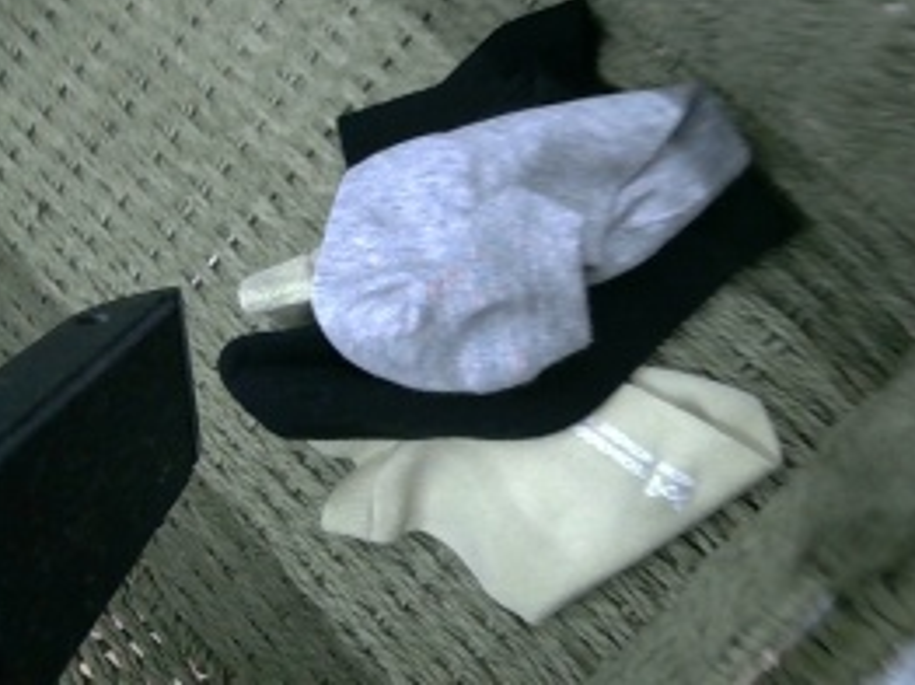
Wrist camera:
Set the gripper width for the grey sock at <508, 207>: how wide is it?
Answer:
around 6.0 centimetres
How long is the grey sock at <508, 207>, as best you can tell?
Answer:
around 11.0 centimetres
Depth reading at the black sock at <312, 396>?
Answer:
around 19.6 centimetres
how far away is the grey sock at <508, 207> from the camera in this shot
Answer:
around 18.1 centimetres
